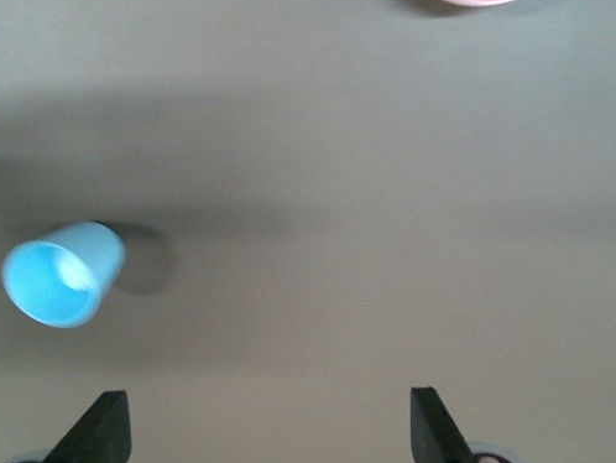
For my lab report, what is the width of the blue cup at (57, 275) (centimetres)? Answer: 7.5 cm
